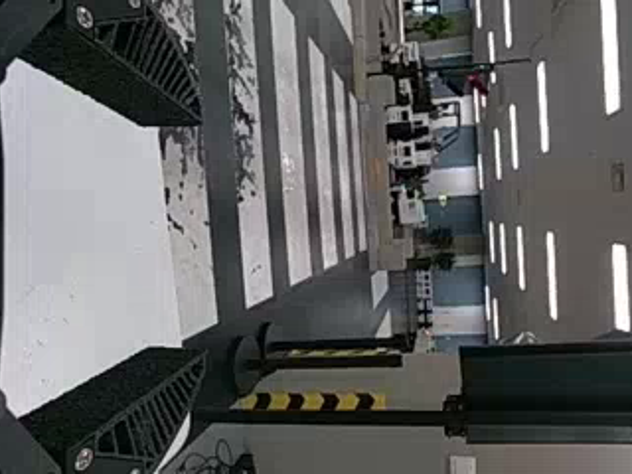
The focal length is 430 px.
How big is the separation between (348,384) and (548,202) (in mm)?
4703

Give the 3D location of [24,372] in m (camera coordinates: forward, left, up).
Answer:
(0.419, 0.263, -0.123)

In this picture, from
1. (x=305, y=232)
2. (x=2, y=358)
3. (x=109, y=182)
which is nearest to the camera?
(x=2, y=358)

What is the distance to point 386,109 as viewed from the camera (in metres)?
8.034

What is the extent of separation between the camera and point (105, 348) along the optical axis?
1.673ft

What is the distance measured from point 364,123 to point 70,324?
6671 mm

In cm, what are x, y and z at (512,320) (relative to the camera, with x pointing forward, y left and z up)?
(913.9, -437.9, -187.6)

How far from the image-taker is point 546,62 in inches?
215.59

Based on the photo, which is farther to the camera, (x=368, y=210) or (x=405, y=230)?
(x=405, y=230)

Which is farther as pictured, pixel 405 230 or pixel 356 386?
pixel 405 230

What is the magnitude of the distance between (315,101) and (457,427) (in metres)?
3.494

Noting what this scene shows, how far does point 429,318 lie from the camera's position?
46.168 feet

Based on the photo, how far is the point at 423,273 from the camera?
14.187 m

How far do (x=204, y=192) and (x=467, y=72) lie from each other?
5.134m

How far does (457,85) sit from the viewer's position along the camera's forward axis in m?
6.138

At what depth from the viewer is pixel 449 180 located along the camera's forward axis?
1402.9cm

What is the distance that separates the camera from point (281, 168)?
322.5cm

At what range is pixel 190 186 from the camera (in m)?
2.071

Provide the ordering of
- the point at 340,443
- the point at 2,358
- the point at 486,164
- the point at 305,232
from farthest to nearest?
the point at 486,164
the point at 305,232
the point at 340,443
the point at 2,358

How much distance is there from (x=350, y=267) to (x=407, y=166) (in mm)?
4767

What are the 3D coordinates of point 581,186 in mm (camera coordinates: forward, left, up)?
(4407, -2915, 555)

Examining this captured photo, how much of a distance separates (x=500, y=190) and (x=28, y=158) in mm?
10750

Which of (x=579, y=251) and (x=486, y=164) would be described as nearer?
(x=579, y=251)
